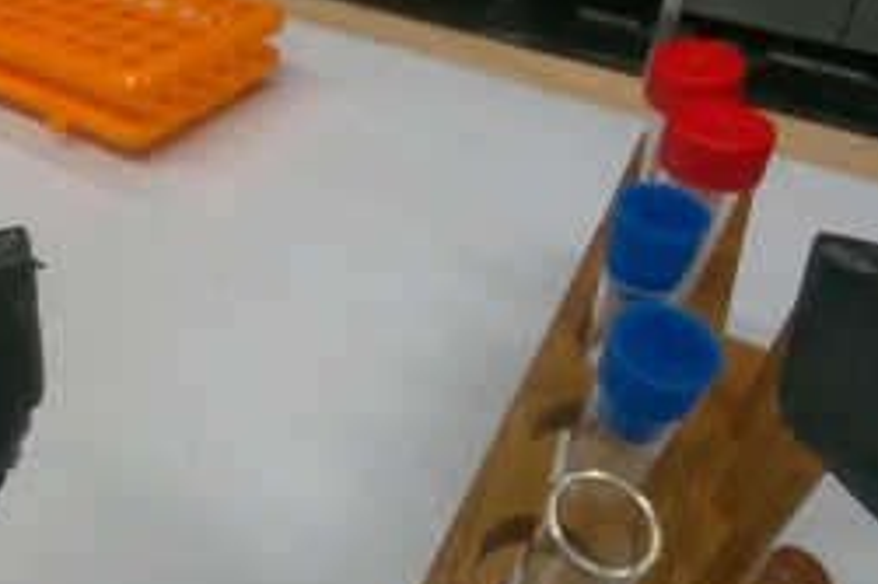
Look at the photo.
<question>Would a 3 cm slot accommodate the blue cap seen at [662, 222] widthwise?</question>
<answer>yes</answer>
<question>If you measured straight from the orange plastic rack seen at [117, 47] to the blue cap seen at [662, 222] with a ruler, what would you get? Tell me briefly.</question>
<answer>Roughly 31 cm.</answer>
